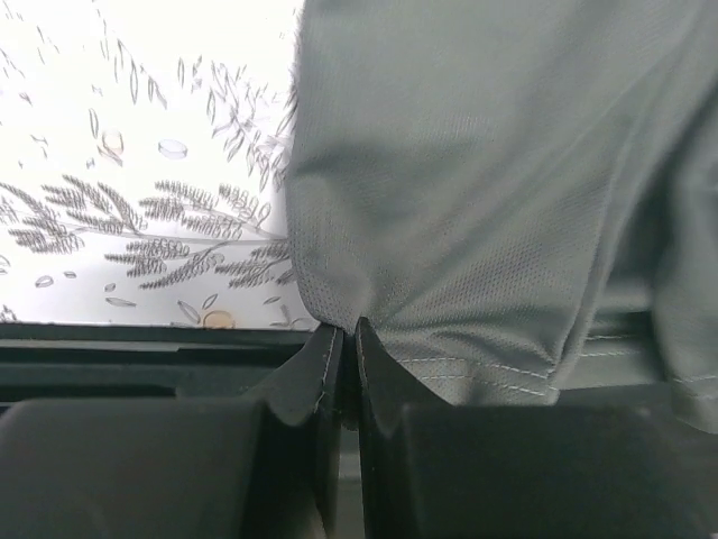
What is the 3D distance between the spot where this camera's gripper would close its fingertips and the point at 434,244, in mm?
41

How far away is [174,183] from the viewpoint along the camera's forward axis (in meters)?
0.134

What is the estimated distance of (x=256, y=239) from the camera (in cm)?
14.5

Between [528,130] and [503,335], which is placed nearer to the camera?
[528,130]

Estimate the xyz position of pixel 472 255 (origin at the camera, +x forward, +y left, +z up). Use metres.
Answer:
(0.155, -0.043, 0.006)

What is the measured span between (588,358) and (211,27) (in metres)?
0.183

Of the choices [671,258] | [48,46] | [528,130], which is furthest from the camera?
[671,258]

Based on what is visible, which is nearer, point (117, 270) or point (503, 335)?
point (117, 270)

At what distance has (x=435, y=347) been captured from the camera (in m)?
0.170

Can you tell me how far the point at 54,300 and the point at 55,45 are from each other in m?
0.079

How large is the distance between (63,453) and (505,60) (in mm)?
139

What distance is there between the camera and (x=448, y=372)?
0.574ft

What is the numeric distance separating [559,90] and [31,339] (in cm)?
19.4

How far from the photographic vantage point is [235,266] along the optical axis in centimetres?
14.8

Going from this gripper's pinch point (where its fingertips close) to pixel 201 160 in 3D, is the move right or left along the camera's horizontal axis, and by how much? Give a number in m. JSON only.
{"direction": "left", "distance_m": 0.043}

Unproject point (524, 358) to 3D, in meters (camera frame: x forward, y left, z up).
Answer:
(0.174, -0.069, -0.034)

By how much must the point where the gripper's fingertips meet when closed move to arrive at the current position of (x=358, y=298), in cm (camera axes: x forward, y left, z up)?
(0.0, -0.4, 1.0)

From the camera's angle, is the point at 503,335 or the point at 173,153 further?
the point at 503,335

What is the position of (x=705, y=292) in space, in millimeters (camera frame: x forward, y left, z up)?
(157, -128, -7)

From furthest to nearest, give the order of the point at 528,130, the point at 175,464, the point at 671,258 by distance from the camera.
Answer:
the point at 671,258, the point at 528,130, the point at 175,464

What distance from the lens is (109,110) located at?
0.123 metres

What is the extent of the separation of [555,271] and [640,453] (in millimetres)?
142

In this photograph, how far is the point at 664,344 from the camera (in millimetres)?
178

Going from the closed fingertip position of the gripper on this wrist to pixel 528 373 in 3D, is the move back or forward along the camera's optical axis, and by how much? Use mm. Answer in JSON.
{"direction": "forward", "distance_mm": 26}

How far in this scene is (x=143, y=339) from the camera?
15.7 centimetres

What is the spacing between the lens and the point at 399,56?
0.123 metres

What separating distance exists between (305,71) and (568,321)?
130mm
